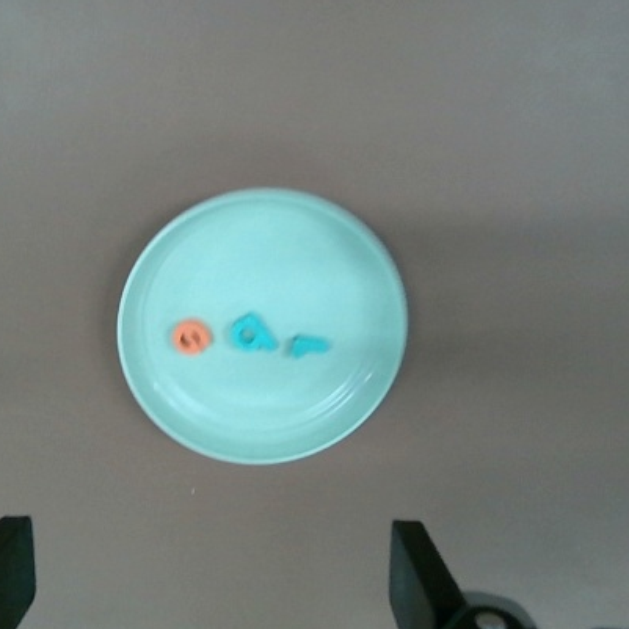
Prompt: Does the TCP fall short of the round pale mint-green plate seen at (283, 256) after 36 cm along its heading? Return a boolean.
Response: False

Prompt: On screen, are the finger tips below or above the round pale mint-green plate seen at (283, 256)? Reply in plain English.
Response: The finger tips appear below the round pale mint-green plate seen at (283, 256) in the frame.

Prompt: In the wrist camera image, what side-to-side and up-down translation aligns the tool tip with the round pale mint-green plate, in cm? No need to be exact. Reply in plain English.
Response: Correction is 3 cm to the right and 7 cm up.

